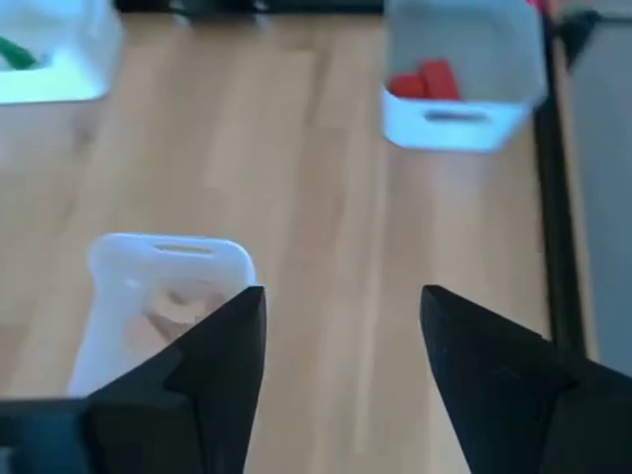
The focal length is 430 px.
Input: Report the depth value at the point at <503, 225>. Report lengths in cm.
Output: About 40 cm from the camera.
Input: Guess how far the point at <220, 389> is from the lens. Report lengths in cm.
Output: Somewhere near 7 cm.
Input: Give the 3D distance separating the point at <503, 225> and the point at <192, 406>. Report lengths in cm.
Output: Close to 40 cm.
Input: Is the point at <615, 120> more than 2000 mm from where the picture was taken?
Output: No
